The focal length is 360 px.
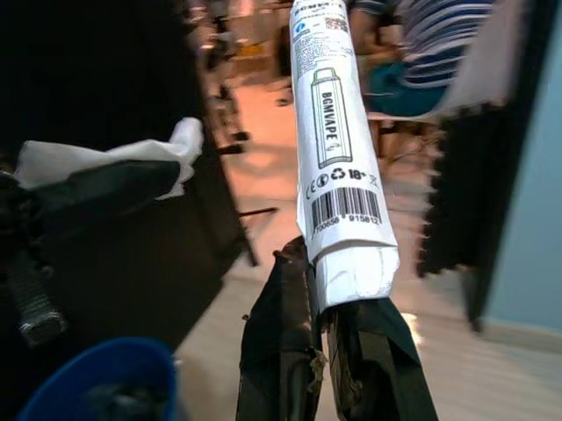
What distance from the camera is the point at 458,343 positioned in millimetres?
886

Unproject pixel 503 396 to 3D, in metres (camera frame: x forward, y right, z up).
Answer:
(0.787, 0.494, -0.430)

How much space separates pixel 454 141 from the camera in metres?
0.804

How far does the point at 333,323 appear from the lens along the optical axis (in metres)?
0.069

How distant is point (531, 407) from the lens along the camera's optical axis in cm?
76.6

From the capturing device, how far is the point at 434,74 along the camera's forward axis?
0.990 meters

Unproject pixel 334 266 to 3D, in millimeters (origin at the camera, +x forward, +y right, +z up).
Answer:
(76, 11, -13)

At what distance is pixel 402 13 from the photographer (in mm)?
1041

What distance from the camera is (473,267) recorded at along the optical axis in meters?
1.034

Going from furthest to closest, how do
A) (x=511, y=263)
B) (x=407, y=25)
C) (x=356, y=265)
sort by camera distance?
(x=407, y=25), (x=511, y=263), (x=356, y=265)

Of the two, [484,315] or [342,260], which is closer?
[342,260]

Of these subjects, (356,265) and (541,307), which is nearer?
(356,265)

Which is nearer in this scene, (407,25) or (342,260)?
(342,260)

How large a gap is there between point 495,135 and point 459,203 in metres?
0.181

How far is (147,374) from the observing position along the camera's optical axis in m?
0.796

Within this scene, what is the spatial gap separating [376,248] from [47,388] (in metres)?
0.841

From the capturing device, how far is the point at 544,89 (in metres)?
0.573

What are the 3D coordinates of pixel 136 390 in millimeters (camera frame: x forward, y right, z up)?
(731, -304, -387)

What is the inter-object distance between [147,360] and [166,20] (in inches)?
31.64

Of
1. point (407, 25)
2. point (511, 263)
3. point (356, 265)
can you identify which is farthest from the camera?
point (407, 25)

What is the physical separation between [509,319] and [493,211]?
0.283 metres

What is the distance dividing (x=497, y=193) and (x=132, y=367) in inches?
34.97

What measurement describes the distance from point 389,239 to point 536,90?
68.5cm
